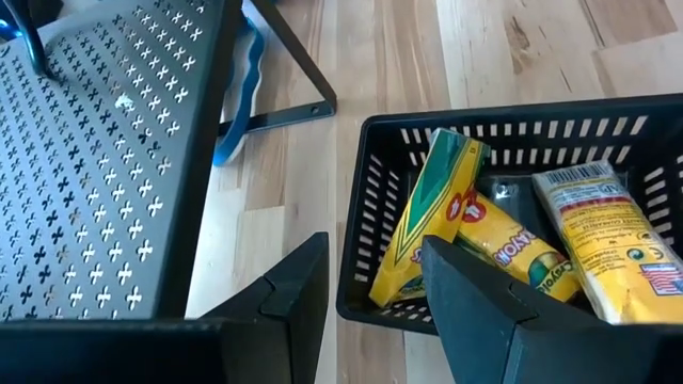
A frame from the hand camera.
<question>Imagine a barrier running down the right edge of the frame. Which would be nearer to it sideways, the yellow rectangular packet at pixel (626, 265) or the yellow crayon packet at pixel (444, 190)?</question>
<answer>the yellow rectangular packet</answer>
<question>If this photo were flipped left-to-right, would the yellow rectangular packet at pixel (626, 265) be to the left or right of the yellow crayon packet at pixel (444, 190)?</question>
<answer>left</answer>
